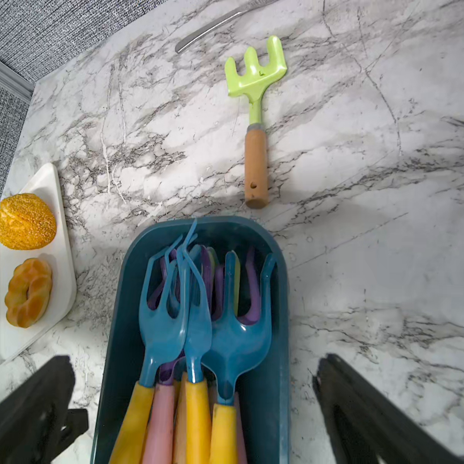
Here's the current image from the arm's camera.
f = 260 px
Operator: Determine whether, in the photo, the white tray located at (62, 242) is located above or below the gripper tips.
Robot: The white tray located at (62, 242) appears above the gripper tips in the photo.
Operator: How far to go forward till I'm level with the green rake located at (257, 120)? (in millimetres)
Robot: 250 mm along the approach axis.
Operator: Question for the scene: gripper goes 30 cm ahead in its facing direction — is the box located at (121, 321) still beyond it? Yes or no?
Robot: No
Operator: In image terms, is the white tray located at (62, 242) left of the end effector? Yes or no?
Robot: Yes
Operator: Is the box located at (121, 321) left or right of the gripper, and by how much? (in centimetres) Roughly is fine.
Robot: 7 cm to the left to line up with the box located at (121, 321).
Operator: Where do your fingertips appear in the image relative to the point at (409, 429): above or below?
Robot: In the image, the fingertips are above the point at (409, 429).
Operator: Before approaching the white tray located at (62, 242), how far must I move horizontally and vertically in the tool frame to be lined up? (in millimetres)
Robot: The alignment correction needed for the white tray located at (62, 242) in the gripper frame is 232 mm to the left and 138 mm down.
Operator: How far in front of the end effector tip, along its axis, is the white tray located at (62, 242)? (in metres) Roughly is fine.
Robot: About 0.33 m.
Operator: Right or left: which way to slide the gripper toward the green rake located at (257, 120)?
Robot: It's right for the green rake located at (257, 120).
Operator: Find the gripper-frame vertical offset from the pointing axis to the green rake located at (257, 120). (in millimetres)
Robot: The gripper's vertical error to the green rake located at (257, 120), expressed in its own frame, is 56 mm up.
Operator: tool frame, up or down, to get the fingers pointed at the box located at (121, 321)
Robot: In gripper coordinates, the vertical direction toward the box located at (121, 321) is down.
